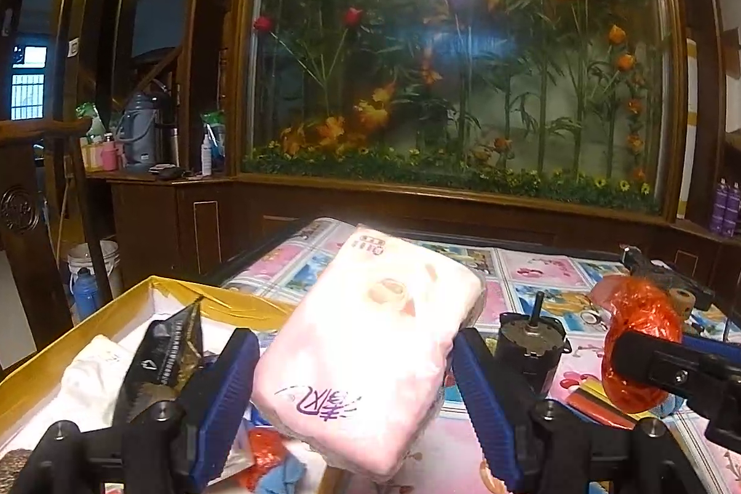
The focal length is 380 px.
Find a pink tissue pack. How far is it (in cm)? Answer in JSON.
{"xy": [369, 355], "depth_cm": 10.9}
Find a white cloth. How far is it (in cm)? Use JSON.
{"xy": [86, 379], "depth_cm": 19.9}
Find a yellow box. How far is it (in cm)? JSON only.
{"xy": [49, 355], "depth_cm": 21.0}
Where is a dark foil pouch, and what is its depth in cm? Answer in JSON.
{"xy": [166, 355], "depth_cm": 22.1}
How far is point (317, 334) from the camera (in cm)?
11.4
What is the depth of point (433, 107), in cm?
133.6
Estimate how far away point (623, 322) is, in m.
0.132
